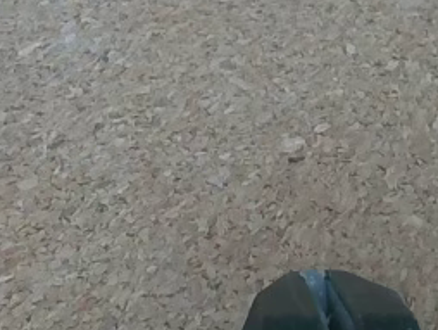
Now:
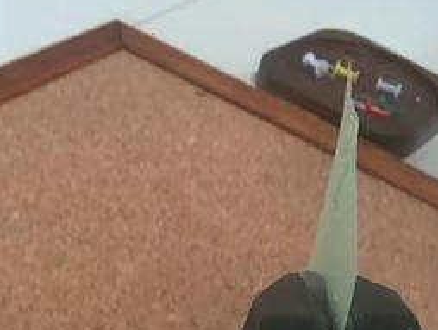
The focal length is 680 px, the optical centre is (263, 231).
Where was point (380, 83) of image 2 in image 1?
out of view
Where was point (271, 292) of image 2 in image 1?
on the gripper
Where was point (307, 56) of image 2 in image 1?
out of view
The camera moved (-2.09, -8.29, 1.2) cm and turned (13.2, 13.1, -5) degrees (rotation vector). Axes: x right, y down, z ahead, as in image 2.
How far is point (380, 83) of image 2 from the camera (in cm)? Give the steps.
Match in image 1: out of view, so can't triangulate
Depth ≈ 34.7 cm
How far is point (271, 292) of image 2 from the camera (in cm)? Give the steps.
Match in image 1: it moves with the camera, so can't triangulate
Depth ≈ 8.5 cm
